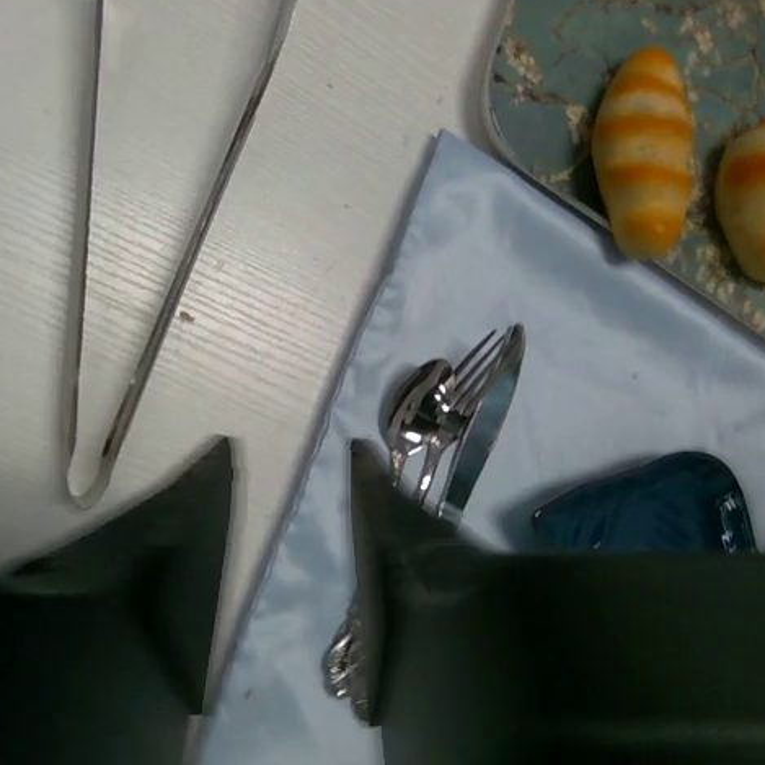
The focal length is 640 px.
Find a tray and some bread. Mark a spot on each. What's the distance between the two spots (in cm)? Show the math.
Tray: pixel (752, 46), depth ≈ 44.1 cm
Bread: pixel (643, 121), depth ≈ 35.1 cm
Offset across the image ≈ 15.2 cm
Depth offset = 44.1 - 35.1 = 9.0 cm
Straight-line distance = √(offset across the image² + depth offset²) = √(15.2² + 9.0²) = 17.7 cm
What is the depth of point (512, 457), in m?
0.36
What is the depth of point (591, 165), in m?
0.38
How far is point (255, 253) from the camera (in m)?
0.31
